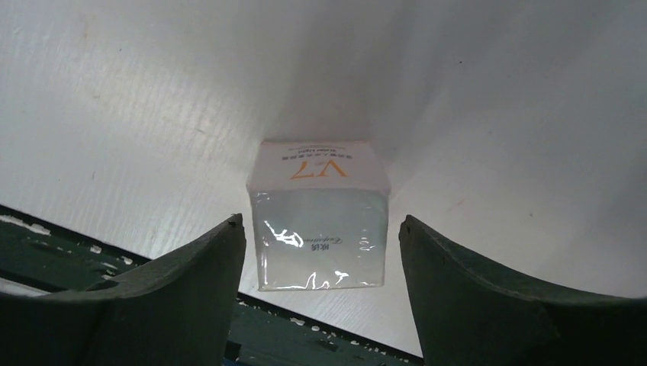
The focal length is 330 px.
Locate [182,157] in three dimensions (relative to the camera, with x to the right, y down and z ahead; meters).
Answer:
(-0.073, -0.013, 0.166)

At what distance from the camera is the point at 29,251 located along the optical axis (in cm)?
18.5

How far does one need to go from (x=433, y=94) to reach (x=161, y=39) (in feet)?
0.41

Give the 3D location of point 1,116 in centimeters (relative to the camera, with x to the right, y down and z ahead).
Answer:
(-15.1, -3.1, 15.2)

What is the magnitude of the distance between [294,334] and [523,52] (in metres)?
0.22

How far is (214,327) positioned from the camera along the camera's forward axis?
10.7 cm

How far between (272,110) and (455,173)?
0.10m

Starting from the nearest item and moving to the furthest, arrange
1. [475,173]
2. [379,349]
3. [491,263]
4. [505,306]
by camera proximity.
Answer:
[505,306] → [491,263] → [475,173] → [379,349]

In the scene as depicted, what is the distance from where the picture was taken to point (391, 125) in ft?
0.54

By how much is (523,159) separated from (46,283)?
0.29m

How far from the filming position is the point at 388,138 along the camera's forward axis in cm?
16.8

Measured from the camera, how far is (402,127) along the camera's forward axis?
0.545 ft

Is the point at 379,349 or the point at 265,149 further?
the point at 379,349

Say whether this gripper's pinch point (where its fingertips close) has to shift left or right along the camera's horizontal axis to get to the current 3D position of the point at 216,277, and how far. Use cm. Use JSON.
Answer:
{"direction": "left", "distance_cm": 3.5}

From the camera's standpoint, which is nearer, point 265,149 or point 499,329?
point 499,329

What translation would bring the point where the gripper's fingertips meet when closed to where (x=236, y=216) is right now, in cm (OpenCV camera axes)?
(-4.0, -0.2, 0.3)

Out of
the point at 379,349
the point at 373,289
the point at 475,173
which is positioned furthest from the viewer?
the point at 379,349

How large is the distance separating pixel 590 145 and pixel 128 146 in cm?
24.2

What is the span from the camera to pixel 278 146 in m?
0.16

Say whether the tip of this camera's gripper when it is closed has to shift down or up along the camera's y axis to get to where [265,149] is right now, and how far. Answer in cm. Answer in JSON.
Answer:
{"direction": "up", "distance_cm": 3.3}

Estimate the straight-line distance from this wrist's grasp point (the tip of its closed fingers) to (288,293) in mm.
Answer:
87

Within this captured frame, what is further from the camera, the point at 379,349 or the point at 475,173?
the point at 379,349

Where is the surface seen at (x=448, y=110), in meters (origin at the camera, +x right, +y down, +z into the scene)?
(0.061, -0.036, 0.163)

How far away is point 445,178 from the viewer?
181 millimetres

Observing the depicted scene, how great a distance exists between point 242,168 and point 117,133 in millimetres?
62

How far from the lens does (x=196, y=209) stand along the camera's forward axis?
0.18 m

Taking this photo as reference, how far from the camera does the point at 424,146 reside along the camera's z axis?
0.563ft
